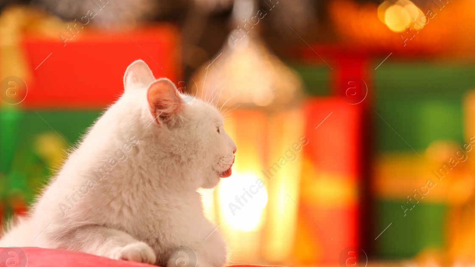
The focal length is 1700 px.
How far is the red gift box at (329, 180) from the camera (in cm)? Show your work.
Edge pixels: (331, 96), (324, 264)
Real size ≈ 30.5 cm
Size in pixels = √((331 − 324)² + (264 − 96)²) = 168 px
Distance = focal length × real size / size in pixels = 1700 × 30.5 / 168 = 308.6 cm
